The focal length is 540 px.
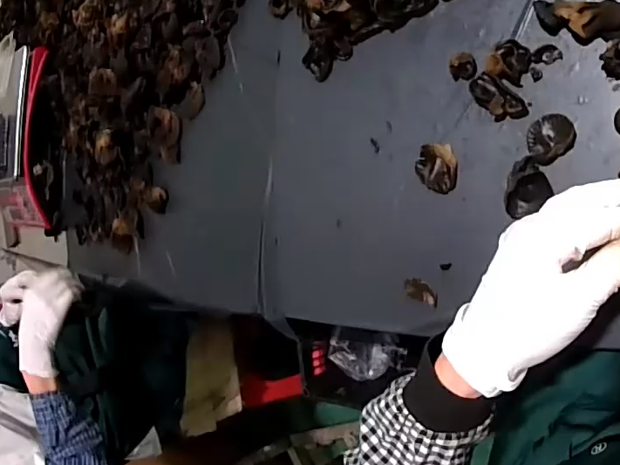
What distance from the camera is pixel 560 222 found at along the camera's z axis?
0.265 meters

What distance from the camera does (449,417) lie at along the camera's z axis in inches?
12.45

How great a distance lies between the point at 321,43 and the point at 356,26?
0.118 ft

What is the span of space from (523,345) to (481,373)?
0.096 ft

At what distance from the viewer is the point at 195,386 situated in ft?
3.325

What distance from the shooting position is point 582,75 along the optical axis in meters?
0.343

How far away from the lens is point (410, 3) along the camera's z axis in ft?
1.376

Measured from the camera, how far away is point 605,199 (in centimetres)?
26.3

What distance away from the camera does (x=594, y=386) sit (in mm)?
391

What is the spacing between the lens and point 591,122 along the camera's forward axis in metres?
0.341

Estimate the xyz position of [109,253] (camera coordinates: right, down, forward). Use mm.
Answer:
(-314, 38, 779)

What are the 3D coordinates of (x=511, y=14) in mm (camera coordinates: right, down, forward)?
(151, -173, 376)

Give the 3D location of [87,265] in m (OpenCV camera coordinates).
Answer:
(-0.378, 0.060, 0.832)

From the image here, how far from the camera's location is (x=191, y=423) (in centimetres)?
100.8
